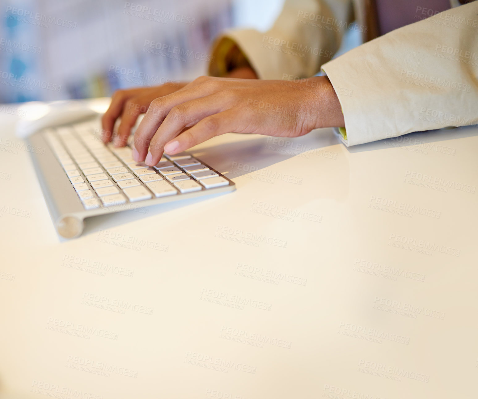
Q1. The keyboard key at <161, 188>: how long? No need to be exact.
A1. 2cm

Q2. How far away does the white keyboard sit from the point where this was shot? No need to be exact.
A2. 43cm

Q3. How far away from the viewer does the keyboard key at <161, 188> sit? No need to be exact.
A3. 38cm

